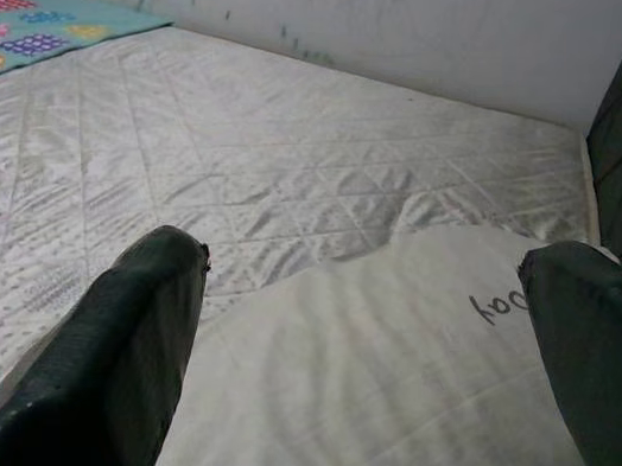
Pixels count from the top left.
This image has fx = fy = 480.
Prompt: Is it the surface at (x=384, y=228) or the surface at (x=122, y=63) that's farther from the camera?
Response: the surface at (x=122, y=63)

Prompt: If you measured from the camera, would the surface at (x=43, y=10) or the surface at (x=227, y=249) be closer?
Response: the surface at (x=227, y=249)

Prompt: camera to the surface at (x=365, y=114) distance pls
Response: 113.1 centimeters

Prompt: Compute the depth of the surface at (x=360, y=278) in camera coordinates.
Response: 42.7 centimeters

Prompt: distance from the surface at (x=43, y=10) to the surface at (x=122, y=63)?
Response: 45.6 centimeters

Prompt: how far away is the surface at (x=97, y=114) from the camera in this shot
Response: 98.0 centimeters

